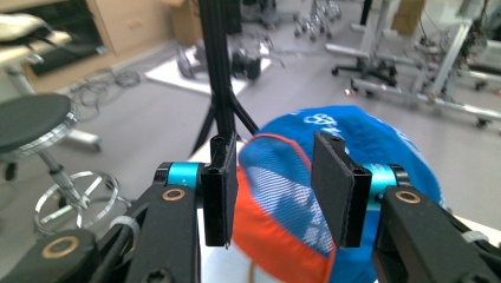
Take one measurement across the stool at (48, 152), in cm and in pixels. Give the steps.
Actual size ≈ 54.5 cm
Edges: (19, 99), (89, 226)
Size in the image = √((89 − 19)² + (226 − 99)²) = 145 px
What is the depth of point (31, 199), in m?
1.241
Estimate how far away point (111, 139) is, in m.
1.567
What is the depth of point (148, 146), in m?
1.502
